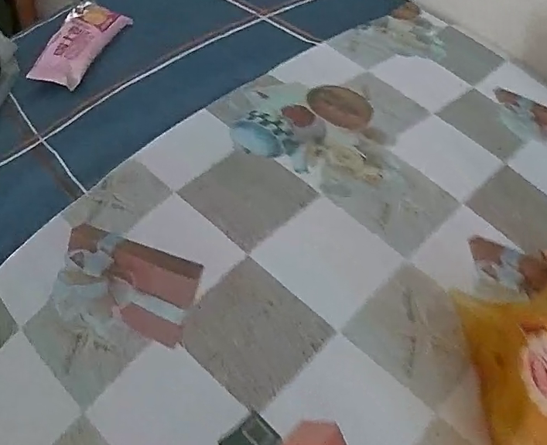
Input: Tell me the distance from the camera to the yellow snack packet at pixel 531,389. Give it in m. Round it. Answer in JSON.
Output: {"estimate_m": 0.17}
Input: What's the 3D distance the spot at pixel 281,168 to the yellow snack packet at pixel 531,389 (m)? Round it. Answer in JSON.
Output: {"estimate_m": 0.20}
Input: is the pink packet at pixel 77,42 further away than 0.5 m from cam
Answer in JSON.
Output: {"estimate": false}
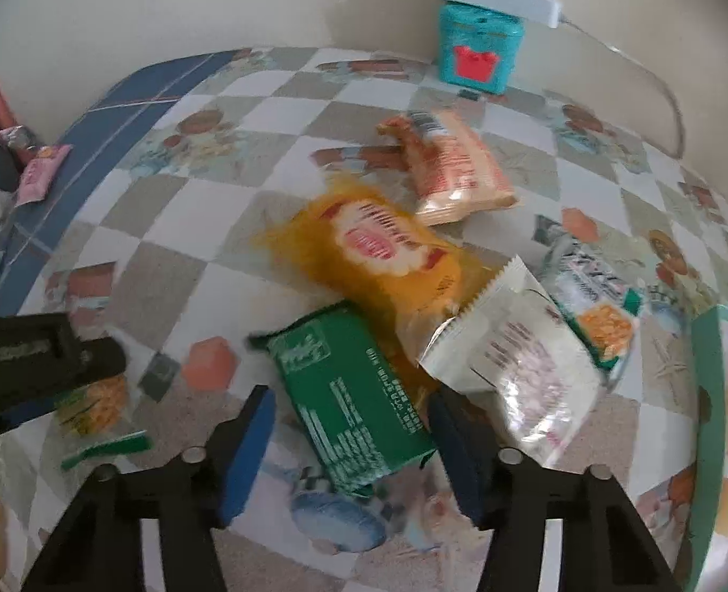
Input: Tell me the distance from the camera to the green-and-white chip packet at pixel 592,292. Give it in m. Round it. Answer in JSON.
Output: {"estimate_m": 0.13}
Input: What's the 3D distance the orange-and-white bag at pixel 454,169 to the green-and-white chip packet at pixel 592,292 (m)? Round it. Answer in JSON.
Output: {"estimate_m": 0.09}
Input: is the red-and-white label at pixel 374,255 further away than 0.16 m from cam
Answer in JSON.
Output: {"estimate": false}
